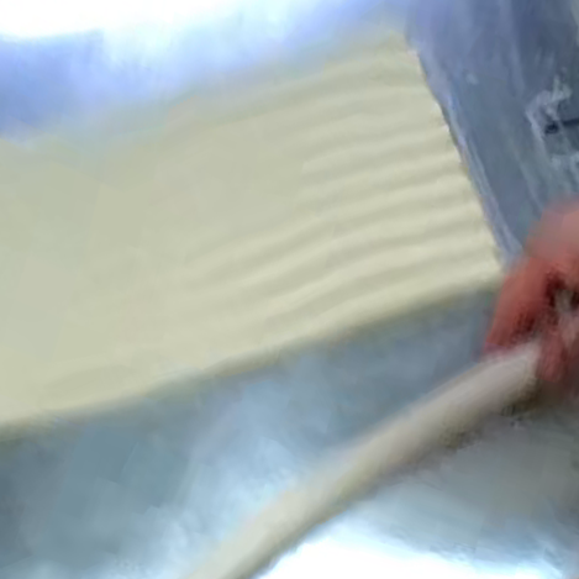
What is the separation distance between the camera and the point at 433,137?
1.742ft

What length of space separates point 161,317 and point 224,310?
37mm

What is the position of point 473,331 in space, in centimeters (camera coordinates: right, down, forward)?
(10.6, 2.4, 48.7)

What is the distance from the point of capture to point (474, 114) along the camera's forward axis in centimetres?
54.0

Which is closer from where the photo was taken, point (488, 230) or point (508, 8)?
point (488, 230)

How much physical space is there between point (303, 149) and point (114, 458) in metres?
0.215

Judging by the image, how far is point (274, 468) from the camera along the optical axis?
484 mm

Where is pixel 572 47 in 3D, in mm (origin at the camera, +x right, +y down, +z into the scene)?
(183, -154, 564)

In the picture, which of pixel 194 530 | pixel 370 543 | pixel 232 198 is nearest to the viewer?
pixel 194 530

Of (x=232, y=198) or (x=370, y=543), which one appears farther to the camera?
(x=370, y=543)

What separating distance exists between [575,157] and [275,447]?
25.5cm

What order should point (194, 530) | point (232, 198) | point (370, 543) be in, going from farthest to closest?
point (370, 543), point (232, 198), point (194, 530)

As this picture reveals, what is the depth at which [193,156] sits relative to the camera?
0.549 m

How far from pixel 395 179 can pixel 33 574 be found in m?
0.309

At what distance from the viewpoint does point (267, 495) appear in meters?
0.480

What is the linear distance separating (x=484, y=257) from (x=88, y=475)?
262 millimetres

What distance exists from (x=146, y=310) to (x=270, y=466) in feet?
0.388

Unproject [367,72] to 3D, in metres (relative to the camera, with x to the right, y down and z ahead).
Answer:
(0.049, -0.129, 0.547)

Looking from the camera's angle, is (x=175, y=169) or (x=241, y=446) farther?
(x=175, y=169)

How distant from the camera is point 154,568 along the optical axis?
47.5 cm

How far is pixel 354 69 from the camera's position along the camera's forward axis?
548 mm

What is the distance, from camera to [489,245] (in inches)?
19.62

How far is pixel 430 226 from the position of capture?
1.666 ft
